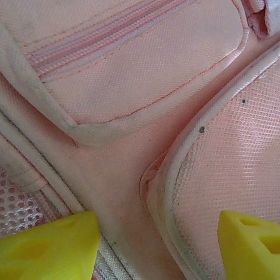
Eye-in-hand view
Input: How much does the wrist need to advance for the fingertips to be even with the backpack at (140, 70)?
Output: 2.6 centimeters
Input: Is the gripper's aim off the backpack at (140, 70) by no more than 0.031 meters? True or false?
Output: false
